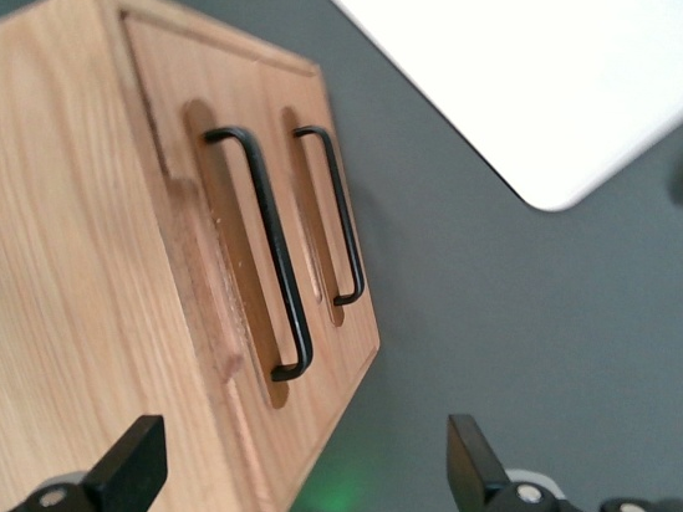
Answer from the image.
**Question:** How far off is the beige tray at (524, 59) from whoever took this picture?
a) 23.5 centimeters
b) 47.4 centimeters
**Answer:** b

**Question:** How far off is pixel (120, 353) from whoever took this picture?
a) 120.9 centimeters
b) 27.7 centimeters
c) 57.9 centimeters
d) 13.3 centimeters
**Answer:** b

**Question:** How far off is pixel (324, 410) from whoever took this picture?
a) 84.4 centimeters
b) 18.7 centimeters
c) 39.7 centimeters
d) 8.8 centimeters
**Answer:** c

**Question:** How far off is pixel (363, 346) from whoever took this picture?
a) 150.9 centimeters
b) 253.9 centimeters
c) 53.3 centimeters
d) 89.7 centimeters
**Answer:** c

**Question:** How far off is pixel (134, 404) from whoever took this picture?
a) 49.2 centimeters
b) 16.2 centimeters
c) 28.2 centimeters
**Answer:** c

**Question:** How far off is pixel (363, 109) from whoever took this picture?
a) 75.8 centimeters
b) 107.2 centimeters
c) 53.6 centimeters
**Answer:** c

